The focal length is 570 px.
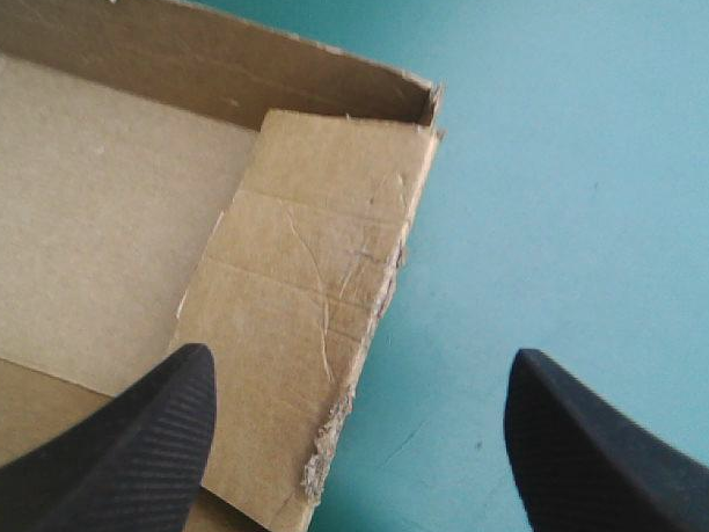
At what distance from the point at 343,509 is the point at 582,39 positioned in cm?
32.0

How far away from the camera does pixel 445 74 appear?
359 mm

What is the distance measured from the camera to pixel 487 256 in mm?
343

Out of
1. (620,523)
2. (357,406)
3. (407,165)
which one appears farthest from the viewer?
(357,406)

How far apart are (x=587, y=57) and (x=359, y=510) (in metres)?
0.307

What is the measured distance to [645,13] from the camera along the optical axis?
0.367 metres

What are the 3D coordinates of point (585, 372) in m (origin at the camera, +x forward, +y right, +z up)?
(0.335, 0.133, -0.061)

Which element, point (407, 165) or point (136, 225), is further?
point (136, 225)

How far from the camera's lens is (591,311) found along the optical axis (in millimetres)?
340

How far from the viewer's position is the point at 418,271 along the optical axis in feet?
1.119

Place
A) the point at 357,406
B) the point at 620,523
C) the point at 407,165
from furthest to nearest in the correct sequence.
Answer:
the point at 357,406
the point at 407,165
the point at 620,523

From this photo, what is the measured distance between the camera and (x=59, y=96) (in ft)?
1.121

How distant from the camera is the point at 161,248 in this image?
13.10 inches

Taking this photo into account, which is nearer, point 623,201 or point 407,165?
point 407,165

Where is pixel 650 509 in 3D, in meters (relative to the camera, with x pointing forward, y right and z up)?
(0.069, 0.035, -0.028)

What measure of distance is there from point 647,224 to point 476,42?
0.506 ft

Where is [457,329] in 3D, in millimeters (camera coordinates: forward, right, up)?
(337, 60, -37)

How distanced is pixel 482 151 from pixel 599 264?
97mm

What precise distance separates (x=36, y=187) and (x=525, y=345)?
0.982 feet

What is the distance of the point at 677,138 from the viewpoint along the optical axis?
0.353 m

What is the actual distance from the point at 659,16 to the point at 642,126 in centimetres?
7.8

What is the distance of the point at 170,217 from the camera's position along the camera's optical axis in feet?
1.098

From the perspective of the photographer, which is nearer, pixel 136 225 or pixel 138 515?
pixel 138 515
